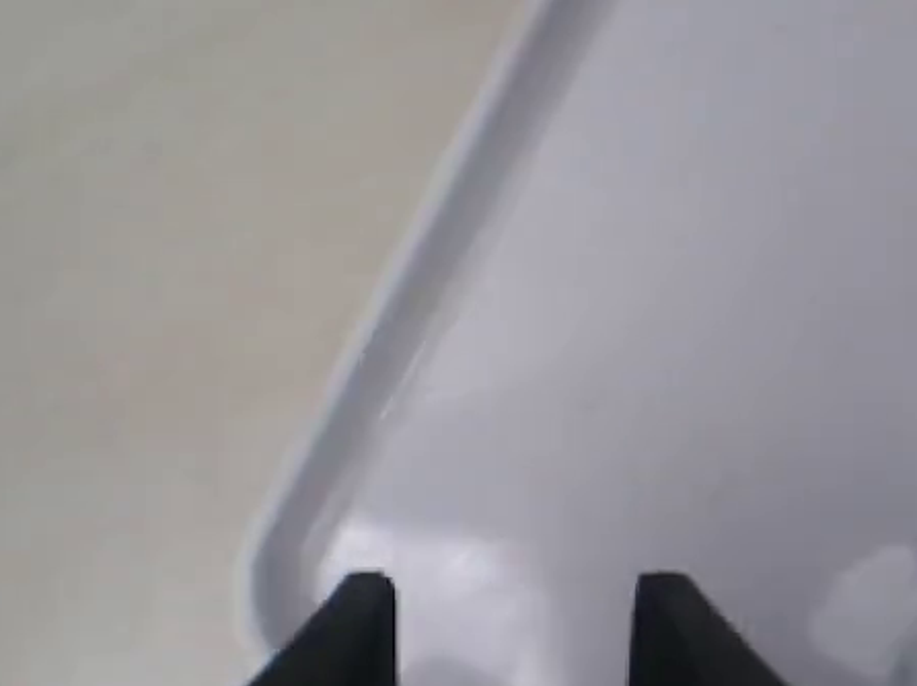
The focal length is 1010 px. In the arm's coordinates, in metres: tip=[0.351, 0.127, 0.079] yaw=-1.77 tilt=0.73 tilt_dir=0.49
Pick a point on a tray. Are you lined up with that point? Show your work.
Tray: pixel (404, 337)
Going straight down, the gripper lands at: (752, 614)
Gap right in the picture ≈ -0.088 m
Gap up in the picture ≈ 0.066 m
Picture right, in the arm's axes = (cos(yaw), sin(yaw)) = (cos(-1.77), sin(-1.77)) = (-0.198, -0.980)
Picture up, in the arm's axes = (-sin(yaw), cos(yaw)) = (0.980, -0.198)
Move = gap right × picture right + gap up × picture up = -0.088 × (-0.198, -0.980) + 0.066 × (0.980, -0.198) = (0.082, 0.073) m
Target = tip + move = (0.351, 0.127) + (0.082, 0.073) = (0.433, 0.200) m
Distance to move = √(0.082² + 0.073²) = 0.110 m
Lined up (within 0.02 m)? 0.110 ≥ 0.02, so no
